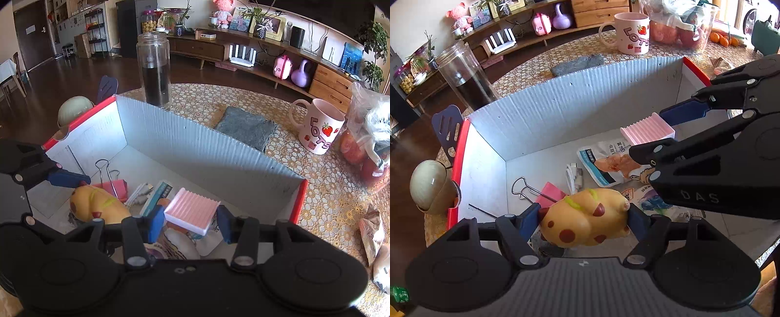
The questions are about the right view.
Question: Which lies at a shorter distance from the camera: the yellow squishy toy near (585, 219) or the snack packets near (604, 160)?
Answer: The closer one is the yellow squishy toy.

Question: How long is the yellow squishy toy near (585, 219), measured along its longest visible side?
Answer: It's about 6.3 centimetres long.

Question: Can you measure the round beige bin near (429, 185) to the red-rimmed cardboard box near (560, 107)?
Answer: Looks like 22.6 centimetres.

